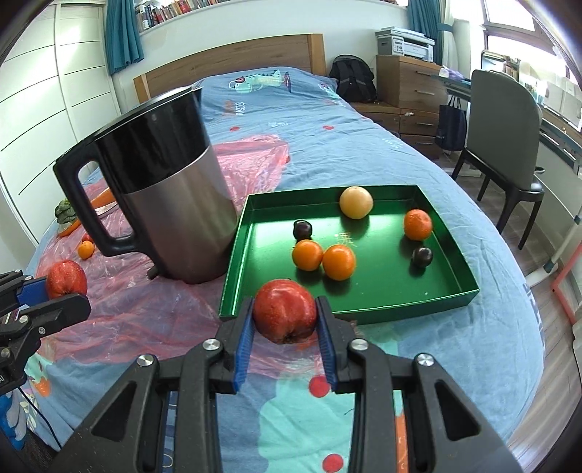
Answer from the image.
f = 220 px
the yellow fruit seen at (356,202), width 5.0 centimetres.
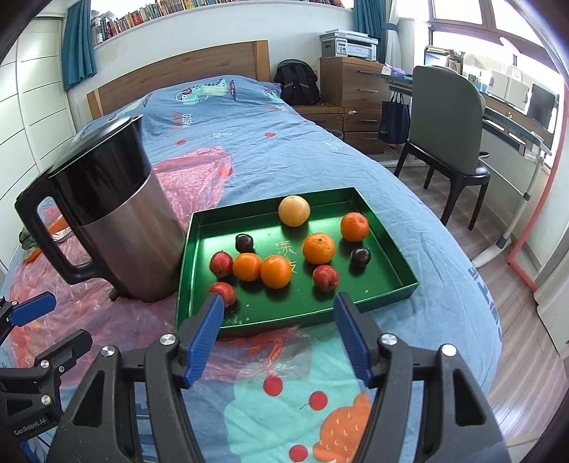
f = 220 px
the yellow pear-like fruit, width 5.1 centimetres.
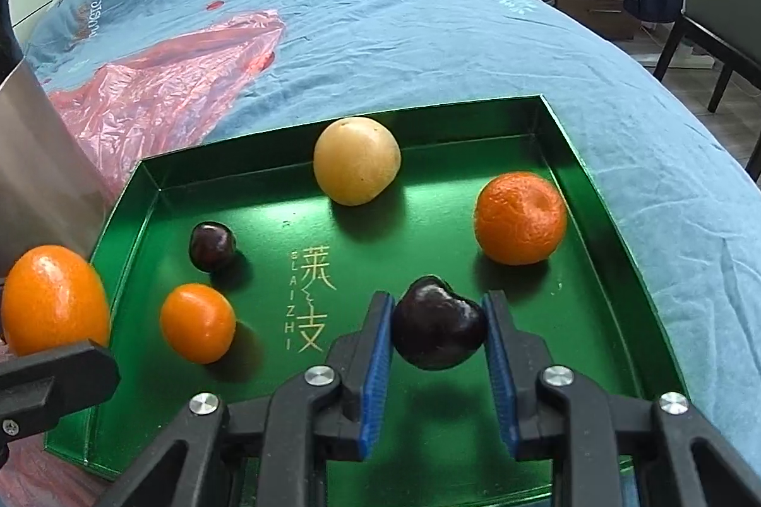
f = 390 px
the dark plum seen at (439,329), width 2.7 centimetres.
